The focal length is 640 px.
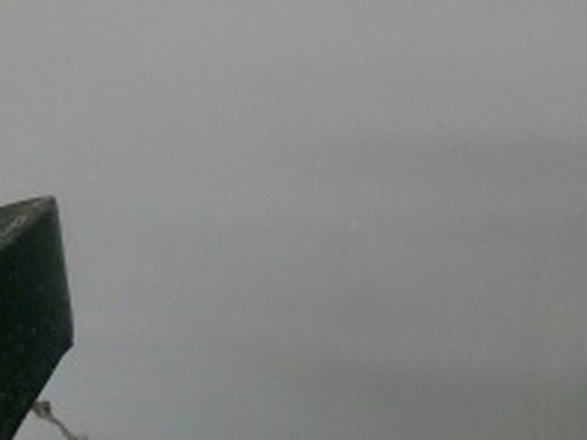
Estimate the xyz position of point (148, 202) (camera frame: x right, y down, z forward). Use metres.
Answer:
(-0.037, -0.005, 0.168)

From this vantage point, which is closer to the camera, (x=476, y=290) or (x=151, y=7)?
(x=476, y=290)

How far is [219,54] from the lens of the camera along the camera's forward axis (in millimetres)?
195

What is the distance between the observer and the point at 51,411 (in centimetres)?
14.1

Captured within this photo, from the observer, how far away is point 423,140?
158mm

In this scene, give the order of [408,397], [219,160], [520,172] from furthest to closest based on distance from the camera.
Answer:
[219,160] > [520,172] > [408,397]

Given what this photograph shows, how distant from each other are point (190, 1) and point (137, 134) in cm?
5.8

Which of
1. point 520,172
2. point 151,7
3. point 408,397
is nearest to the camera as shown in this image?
point 408,397

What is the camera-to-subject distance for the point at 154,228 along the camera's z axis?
16.2 cm

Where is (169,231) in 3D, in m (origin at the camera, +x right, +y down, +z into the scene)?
(-0.030, 0.003, 0.161)

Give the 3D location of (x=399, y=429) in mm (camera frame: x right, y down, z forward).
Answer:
(20, 39, 121)

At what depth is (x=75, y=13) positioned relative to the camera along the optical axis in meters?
0.226

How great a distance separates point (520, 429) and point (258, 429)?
4.9cm

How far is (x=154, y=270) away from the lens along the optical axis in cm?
15.6

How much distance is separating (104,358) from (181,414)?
0.024m

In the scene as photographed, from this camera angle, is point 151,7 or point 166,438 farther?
point 151,7

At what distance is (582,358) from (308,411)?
53 mm

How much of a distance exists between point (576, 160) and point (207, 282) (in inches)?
3.51

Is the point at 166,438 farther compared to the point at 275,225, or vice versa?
the point at 275,225

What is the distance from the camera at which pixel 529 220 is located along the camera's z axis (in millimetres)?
139

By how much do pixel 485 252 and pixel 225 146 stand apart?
74 mm

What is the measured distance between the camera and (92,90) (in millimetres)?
199

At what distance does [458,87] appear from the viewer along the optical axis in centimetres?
16.4
